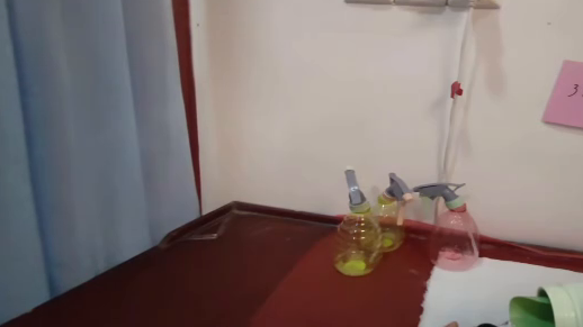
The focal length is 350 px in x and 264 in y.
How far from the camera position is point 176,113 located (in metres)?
0.69

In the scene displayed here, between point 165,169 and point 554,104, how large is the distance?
65.7cm

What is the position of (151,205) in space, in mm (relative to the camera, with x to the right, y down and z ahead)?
(-199, 81, 720)

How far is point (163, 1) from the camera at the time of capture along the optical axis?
584 millimetres

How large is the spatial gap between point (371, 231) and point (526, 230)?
0.29m

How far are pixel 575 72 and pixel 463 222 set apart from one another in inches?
14.55

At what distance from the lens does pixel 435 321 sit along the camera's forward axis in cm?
46.4

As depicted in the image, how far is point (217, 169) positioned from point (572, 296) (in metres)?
0.71

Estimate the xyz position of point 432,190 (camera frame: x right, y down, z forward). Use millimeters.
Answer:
(220, 64, 550)

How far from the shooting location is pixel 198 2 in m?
0.69

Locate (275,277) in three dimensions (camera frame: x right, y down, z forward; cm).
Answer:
(-1.0, 22.4, 62.8)

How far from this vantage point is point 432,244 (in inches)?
23.04

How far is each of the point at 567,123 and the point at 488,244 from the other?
1.069ft

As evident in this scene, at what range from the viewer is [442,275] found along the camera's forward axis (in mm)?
549

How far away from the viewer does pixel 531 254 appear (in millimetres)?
557

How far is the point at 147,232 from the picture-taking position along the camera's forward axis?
738 millimetres

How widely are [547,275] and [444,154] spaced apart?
12.02 inches

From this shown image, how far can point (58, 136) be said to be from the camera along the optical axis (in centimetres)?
57.5

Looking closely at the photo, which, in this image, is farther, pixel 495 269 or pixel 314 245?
pixel 314 245
